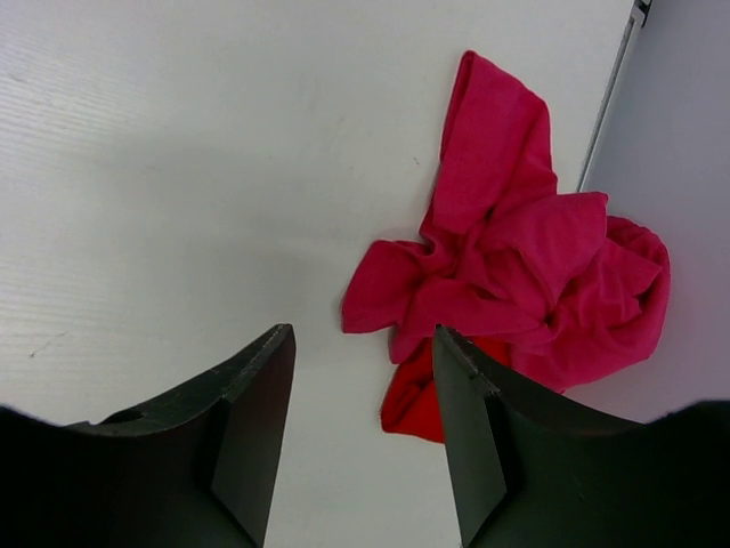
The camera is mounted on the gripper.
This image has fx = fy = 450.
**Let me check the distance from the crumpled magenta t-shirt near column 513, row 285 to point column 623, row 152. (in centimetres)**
25.5

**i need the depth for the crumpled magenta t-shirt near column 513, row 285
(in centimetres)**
30.2

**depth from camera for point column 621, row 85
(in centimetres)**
44.1

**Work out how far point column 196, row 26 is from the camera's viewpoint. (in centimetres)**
24.2

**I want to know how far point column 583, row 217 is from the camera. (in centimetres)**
30.1

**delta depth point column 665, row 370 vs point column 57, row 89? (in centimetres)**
16.7

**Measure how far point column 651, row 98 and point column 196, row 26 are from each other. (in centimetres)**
42.3

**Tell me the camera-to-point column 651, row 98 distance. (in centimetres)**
43.5

